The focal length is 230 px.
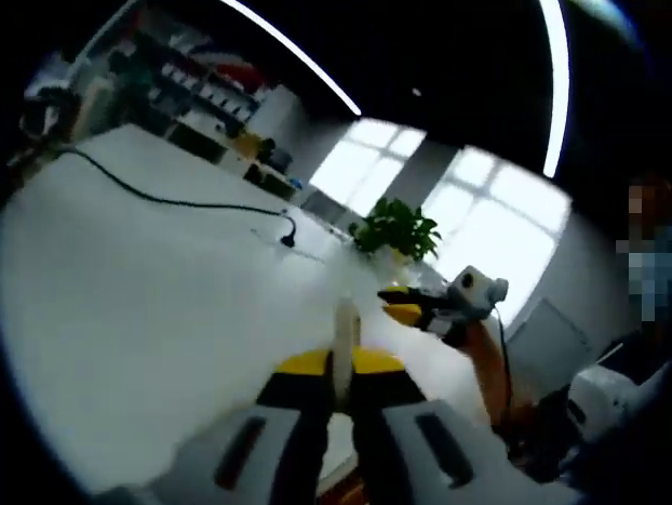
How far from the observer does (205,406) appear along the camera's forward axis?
0.306 feet

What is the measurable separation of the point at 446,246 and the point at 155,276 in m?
2.700

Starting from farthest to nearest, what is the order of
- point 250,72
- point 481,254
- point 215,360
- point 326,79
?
point 250,72
point 326,79
point 481,254
point 215,360

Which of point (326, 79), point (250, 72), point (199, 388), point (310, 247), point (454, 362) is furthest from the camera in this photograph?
point (250, 72)

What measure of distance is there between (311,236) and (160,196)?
0.504 metres

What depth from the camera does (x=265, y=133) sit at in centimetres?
428.1

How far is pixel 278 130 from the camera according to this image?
4432mm

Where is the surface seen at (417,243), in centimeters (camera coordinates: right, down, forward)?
(38.5, -4.0, 101.8)

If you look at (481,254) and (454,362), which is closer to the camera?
(454,362)

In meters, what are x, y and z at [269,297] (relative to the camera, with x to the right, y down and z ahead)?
(-0.078, 0.053, 0.254)

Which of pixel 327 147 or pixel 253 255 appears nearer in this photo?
pixel 253 255

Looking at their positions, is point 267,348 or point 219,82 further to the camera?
point 219,82

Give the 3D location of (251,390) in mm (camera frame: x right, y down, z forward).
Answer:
(-59, 95, 127)

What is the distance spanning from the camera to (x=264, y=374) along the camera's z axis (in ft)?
0.488

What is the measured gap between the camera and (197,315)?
0.154 metres

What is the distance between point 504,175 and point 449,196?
31.74 inches

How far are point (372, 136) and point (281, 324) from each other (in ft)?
13.514

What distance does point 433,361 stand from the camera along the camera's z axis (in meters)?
0.376

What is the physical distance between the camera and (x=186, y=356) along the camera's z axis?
0.114 metres

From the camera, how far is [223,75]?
2967mm

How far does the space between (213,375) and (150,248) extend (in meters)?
0.144

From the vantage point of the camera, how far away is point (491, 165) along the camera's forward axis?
2239 millimetres

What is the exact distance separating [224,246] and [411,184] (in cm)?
302.6
